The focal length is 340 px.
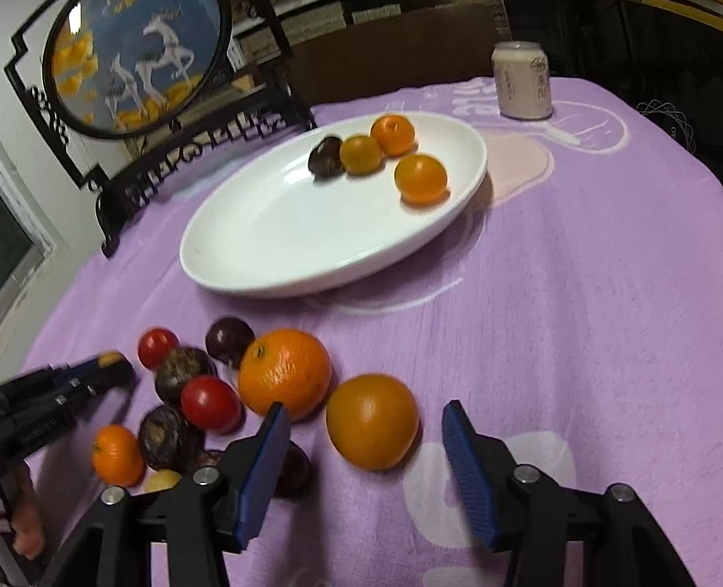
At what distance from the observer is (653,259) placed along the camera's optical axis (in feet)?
0.473

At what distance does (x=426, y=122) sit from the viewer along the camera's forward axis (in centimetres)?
29.3

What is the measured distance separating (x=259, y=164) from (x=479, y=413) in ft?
1.071

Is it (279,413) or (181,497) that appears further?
(279,413)

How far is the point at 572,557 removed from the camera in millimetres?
75

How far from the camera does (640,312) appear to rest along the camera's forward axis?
0.421 ft

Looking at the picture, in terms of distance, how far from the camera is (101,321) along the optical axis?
0.294 metres

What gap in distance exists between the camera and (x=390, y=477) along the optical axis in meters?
0.123

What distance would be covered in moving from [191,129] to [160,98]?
0.077 meters

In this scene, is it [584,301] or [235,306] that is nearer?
[584,301]

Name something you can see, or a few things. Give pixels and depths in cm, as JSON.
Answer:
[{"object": "smooth orange fruit", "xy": [372, 421], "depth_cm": 11.4}, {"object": "drink can", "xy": [522, 88], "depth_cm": 29.3}, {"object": "mandarin", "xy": [284, 374], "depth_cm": 13.9}]

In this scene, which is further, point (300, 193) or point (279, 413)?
point (300, 193)

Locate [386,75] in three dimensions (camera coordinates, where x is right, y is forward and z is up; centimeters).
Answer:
(7.6, 94.1, 70.3)

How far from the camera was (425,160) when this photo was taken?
216 mm

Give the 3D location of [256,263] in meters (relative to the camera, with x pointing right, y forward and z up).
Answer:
(-0.079, 0.250, 0.023)

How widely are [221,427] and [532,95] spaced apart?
1.335 feet

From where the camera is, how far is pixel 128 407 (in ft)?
0.644

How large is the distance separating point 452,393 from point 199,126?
50.6cm
